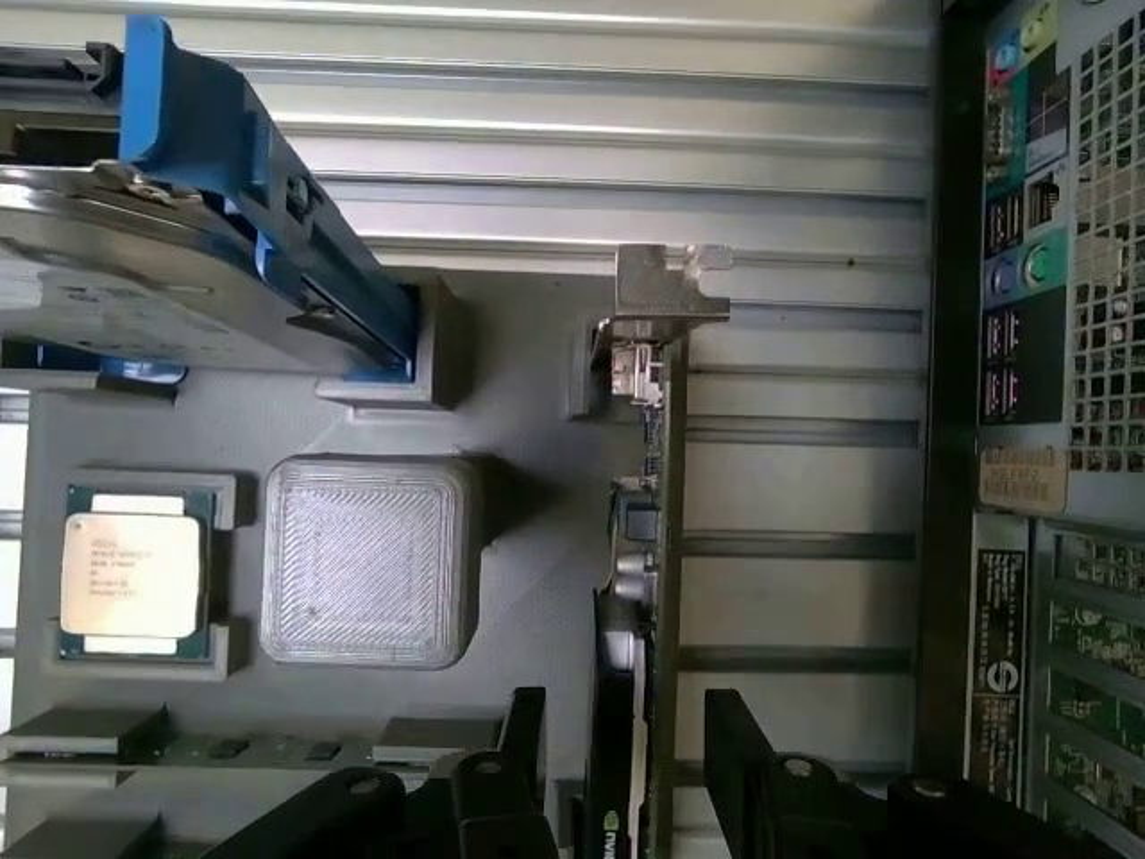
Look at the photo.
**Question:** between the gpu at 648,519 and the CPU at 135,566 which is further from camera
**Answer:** The CPU, I'd say.

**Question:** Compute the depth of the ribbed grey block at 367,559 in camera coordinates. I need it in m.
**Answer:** Somewhere near 0.093 m.

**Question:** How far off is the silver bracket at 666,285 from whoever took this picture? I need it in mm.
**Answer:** The silver bracket at 666,285 sits about 117 mm away.

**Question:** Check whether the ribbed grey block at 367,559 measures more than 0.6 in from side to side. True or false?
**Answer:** true

